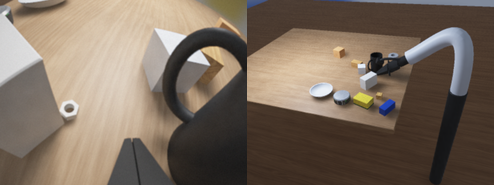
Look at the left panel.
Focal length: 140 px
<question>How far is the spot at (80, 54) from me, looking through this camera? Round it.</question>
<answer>About 15 cm.</answer>
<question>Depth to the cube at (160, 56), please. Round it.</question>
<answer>About 12 cm.</answer>
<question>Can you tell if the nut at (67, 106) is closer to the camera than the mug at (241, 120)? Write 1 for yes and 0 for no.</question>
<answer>0</answer>
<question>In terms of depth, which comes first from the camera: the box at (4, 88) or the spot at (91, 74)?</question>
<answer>The box at (4, 88).</answer>
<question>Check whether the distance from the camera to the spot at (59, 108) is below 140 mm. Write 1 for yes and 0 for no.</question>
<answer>1</answer>
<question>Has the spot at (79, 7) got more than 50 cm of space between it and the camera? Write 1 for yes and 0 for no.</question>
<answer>0</answer>
